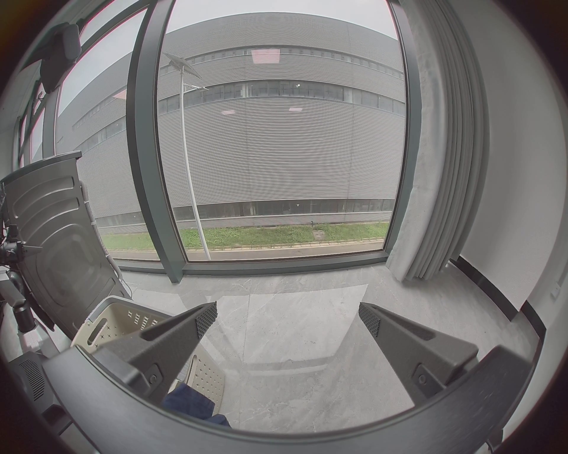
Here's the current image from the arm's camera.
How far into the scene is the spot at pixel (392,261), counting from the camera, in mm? 820 millimeters.
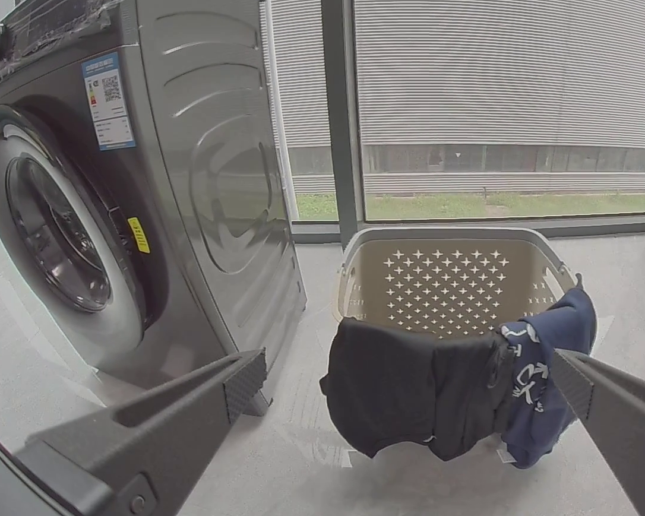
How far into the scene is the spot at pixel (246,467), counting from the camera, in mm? 593 millimeters.
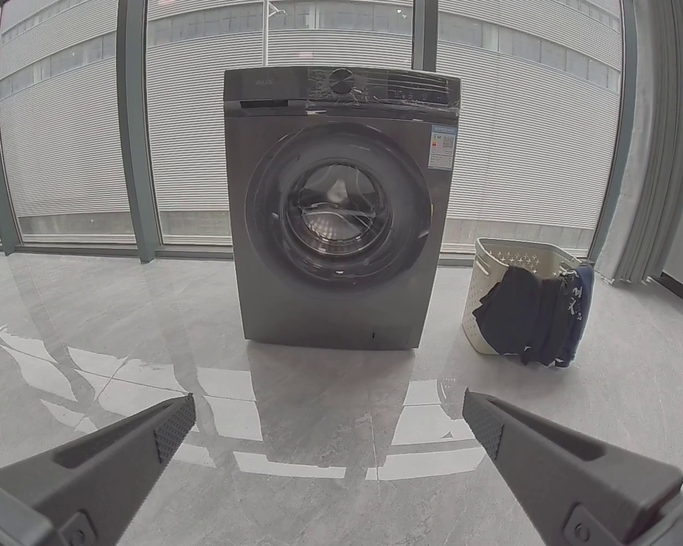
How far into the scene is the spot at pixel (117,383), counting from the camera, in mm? 697 millimeters.
